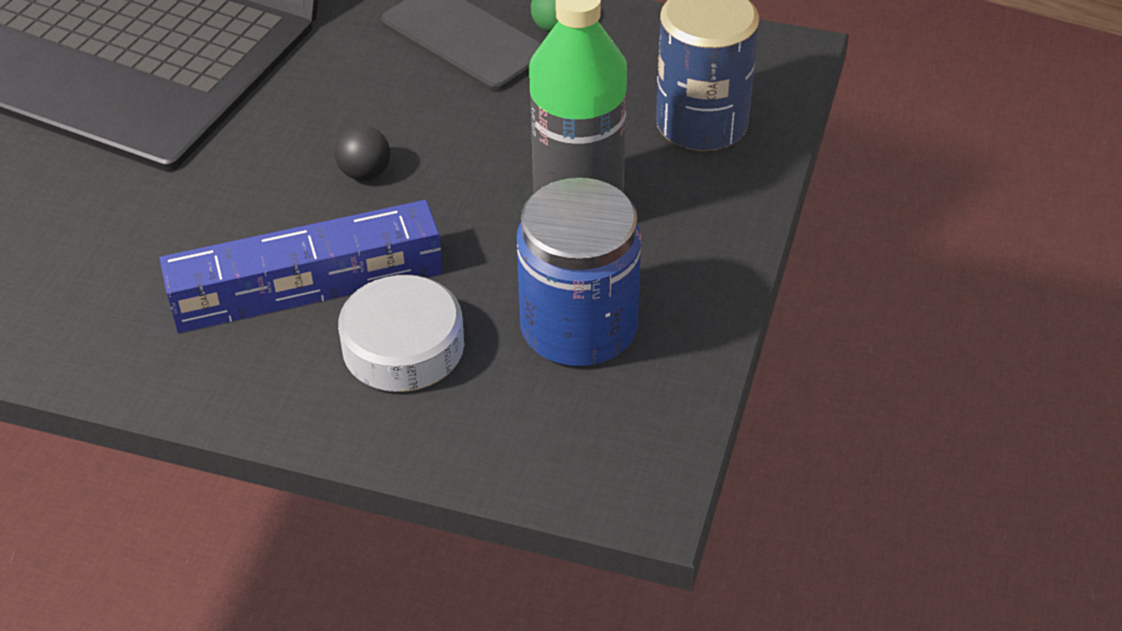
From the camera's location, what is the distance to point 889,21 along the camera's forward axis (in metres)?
2.931

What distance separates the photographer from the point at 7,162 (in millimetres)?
1263

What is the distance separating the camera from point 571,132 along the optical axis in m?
1.127

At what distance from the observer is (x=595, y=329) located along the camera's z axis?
1080mm

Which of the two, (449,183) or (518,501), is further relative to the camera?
(449,183)

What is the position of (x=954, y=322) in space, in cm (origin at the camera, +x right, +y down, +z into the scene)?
(59.6, 1.0, 242.0)

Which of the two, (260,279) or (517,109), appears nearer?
(260,279)

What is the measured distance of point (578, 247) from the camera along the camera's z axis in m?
1.036

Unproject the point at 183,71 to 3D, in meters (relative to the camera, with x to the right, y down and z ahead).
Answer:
(-0.311, -0.201, 1.319)

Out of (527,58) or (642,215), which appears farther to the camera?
(527,58)

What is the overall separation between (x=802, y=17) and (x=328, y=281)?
1969 millimetres

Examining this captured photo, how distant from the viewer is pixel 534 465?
41.47 inches

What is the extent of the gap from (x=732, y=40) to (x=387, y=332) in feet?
1.119

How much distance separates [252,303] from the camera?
44.76 inches

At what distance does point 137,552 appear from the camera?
2147mm

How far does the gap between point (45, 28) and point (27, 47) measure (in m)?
0.027

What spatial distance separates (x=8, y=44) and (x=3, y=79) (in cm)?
4.7
